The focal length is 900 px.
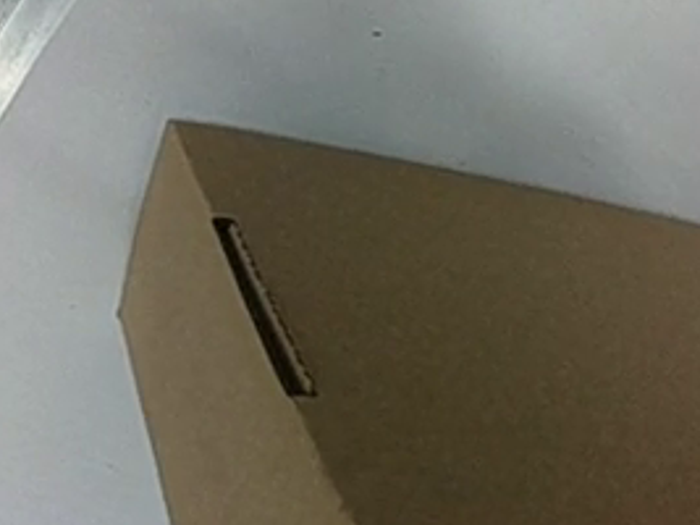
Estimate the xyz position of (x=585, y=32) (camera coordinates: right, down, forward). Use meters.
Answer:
(0.074, -0.075, 0.277)

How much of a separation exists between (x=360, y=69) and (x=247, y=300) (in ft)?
0.38

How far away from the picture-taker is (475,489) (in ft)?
0.41

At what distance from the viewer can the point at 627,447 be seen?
0.15m

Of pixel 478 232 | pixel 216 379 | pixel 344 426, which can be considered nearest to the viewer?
pixel 344 426

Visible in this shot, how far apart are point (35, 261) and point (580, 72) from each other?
17.7 cm

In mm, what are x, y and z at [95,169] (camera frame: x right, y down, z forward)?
(-69, -25, 237)

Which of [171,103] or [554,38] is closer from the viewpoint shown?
[171,103]

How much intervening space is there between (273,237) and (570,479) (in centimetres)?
8.1

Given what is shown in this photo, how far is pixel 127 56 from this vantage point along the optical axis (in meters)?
0.23

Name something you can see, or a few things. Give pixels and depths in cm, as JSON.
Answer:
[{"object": "paper box", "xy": [533, 413], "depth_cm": 15.0}]

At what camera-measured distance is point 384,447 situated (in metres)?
0.13

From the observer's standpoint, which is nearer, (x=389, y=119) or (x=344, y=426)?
(x=344, y=426)

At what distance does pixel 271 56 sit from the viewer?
24.4 cm

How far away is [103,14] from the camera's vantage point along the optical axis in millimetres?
224

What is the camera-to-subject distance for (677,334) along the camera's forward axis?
206mm

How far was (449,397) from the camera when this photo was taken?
0.483 ft

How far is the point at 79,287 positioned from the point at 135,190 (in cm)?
3.1
